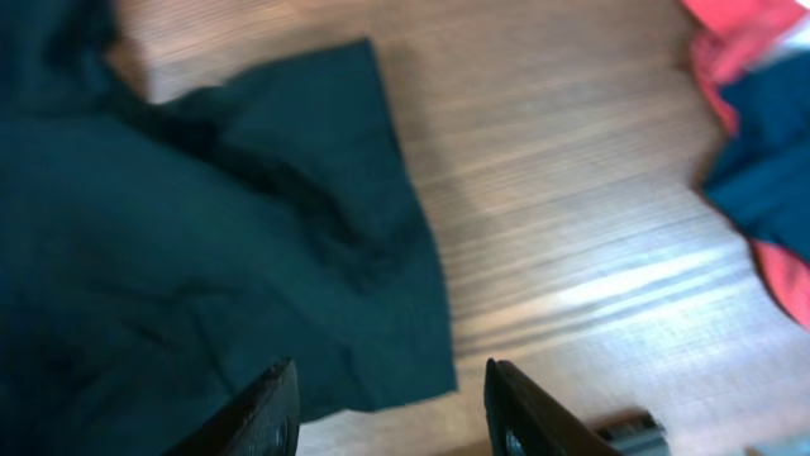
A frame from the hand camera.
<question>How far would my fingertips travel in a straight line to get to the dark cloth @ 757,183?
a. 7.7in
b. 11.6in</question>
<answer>b</answer>
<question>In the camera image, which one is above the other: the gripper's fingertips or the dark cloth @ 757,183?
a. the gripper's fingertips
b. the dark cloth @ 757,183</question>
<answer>b</answer>
